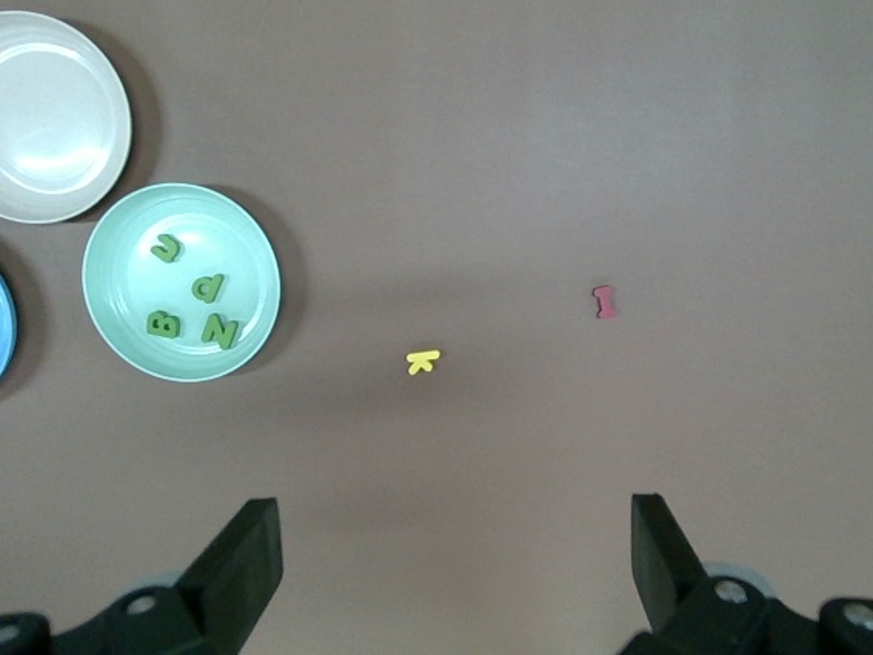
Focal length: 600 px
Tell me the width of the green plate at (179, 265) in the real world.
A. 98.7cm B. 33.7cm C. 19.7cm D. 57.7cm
C
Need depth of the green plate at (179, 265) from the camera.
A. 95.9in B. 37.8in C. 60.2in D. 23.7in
D
